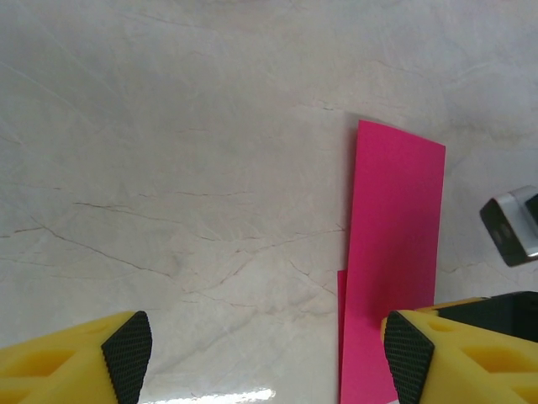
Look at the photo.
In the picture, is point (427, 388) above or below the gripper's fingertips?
below
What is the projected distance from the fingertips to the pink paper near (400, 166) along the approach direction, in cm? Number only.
16.7
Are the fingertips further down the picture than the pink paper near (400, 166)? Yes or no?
yes
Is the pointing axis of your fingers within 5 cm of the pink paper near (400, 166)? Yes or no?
no
